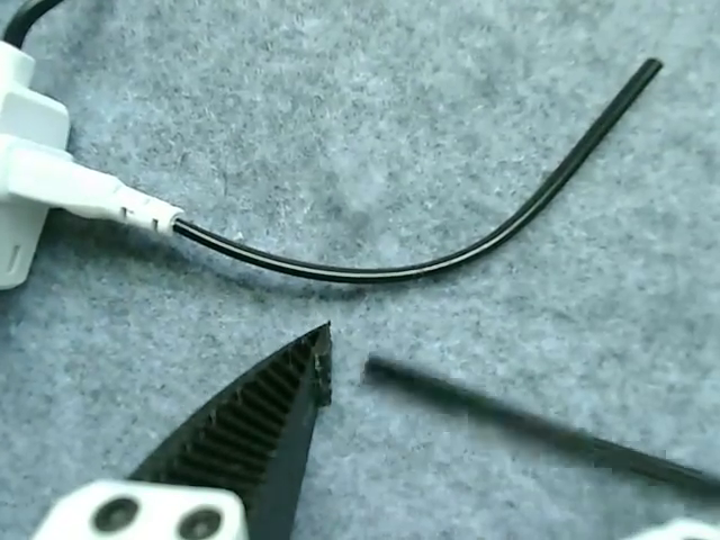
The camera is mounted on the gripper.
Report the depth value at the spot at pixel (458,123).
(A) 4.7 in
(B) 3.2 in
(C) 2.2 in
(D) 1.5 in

A

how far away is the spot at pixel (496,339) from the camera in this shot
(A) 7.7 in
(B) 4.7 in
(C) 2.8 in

B

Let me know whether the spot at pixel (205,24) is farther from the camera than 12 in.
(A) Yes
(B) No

B

